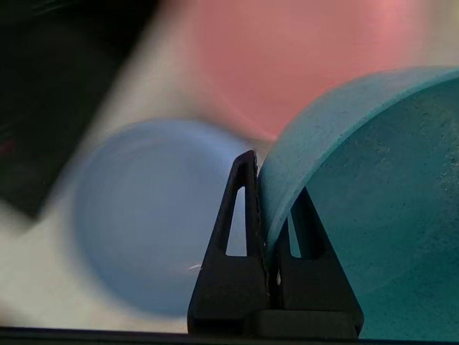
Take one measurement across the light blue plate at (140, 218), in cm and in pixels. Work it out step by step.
Real size ~ 18.8 cm
Endpoints: (112, 294), (177, 120)
Apparent size = sqrt((177 - 112)**2 + (294 - 120)**2) = 186 px
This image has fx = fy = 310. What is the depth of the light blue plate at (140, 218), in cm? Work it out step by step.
Depth = focal length * real size / apparent size = 310 * 18.8 / 186 = 31.3 cm
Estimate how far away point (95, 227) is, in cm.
30.3
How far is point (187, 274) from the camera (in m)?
0.327
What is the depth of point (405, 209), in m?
0.167
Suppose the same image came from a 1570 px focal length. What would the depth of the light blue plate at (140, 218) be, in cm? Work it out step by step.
Depth = focal length * real size / apparent size = 1570 * 18.8 / 186 = 158.7 cm
